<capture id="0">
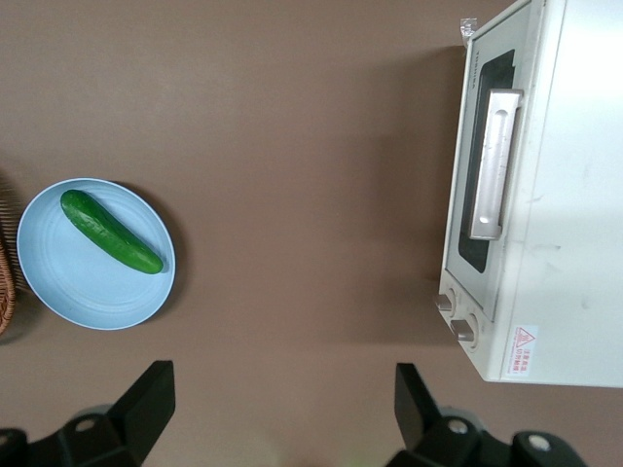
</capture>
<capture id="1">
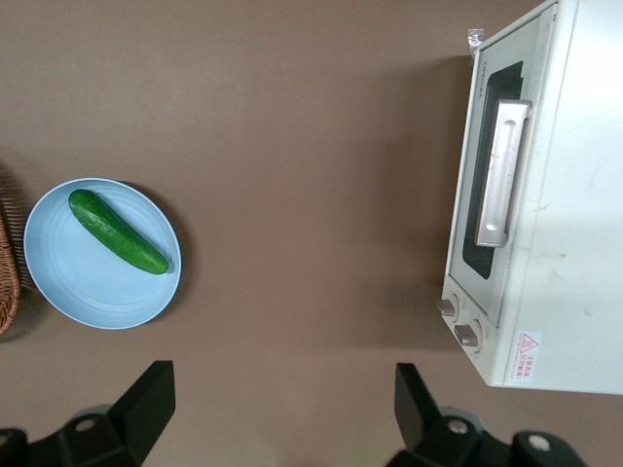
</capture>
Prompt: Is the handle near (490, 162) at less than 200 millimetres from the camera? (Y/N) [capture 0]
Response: N

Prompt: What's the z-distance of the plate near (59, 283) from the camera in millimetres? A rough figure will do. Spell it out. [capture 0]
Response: five hundred fifty-seven millimetres

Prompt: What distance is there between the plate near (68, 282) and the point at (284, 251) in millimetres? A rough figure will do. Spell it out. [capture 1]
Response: three hundred thirty millimetres

